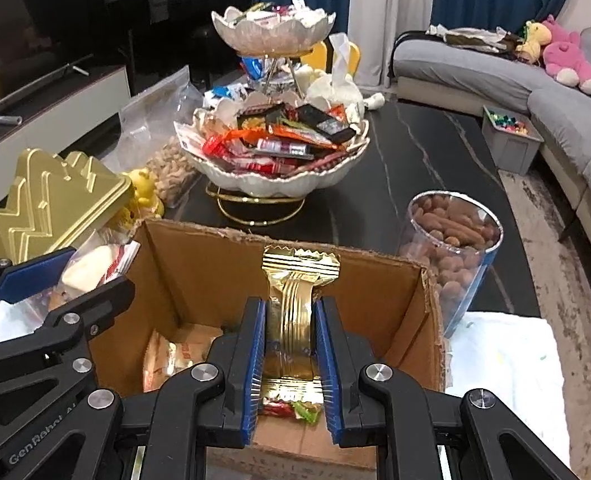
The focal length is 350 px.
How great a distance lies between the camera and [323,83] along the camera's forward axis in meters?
0.72

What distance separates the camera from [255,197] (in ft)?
1.43

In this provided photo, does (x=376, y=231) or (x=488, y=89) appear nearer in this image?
(x=376, y=231)

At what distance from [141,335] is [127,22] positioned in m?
1.64

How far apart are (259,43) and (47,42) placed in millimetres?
1461

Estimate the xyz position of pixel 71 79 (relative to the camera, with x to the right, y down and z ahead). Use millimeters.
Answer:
(-1076, -748, 1261)

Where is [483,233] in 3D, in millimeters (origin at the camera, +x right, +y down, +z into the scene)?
(182, -3, 300)

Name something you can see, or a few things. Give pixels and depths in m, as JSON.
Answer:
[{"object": "gold foil packet", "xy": [294, 309], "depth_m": 0.120}]

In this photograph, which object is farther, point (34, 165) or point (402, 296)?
point (34, 165)

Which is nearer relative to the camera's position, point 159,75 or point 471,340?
point 471,340

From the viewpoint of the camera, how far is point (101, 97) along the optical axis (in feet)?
4.22

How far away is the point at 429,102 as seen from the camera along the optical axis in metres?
1.59

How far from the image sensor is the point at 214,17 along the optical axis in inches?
17.22

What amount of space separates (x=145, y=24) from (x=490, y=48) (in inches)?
72.15

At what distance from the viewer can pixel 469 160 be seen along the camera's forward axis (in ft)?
2.18

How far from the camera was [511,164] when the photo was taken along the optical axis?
4.476 feet

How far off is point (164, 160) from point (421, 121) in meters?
0.62

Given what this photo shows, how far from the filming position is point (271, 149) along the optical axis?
434mm
